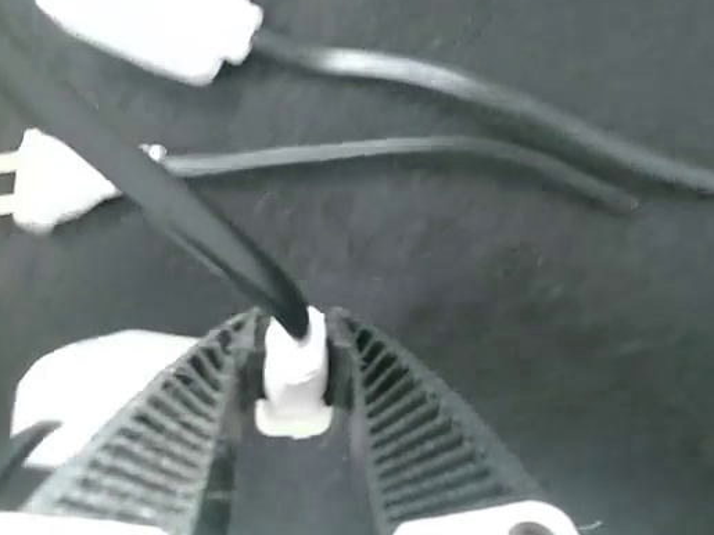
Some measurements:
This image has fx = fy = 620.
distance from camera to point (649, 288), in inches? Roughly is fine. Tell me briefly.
The range from the camera to point (649, 288) is 6 in.
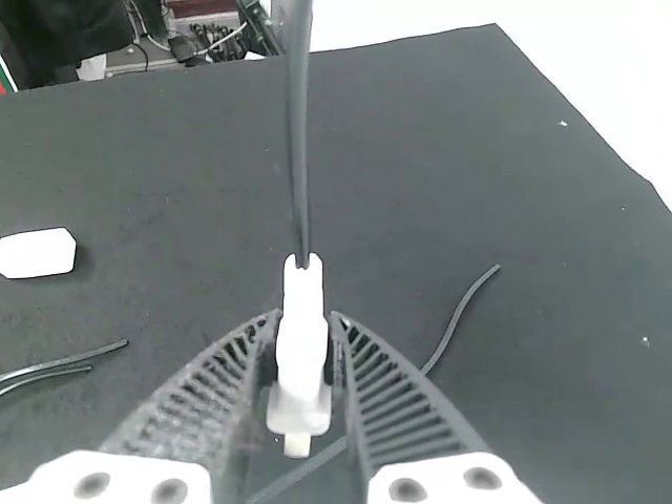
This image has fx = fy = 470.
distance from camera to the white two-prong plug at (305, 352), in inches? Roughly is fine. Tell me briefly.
The range from the camera to the white two-prong plug at (305, 352) is 5 in.
